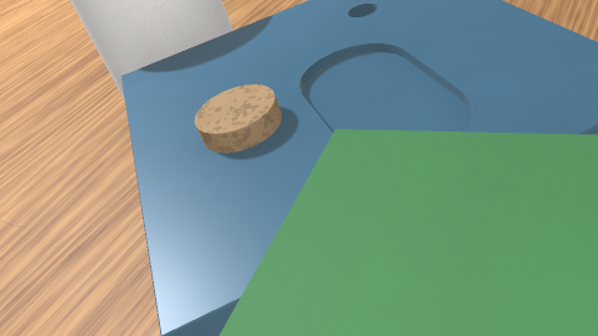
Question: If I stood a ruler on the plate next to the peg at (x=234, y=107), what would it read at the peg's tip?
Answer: ~1.0 cm

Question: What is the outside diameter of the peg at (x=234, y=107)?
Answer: ~3.5 cm

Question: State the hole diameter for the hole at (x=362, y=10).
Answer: ~1.6 cm

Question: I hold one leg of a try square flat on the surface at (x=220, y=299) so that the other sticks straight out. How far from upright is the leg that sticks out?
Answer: ~1 degree

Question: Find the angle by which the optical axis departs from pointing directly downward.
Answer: ~53 degrees

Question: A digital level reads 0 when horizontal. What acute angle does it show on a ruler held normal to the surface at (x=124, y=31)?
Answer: ~0 degrees

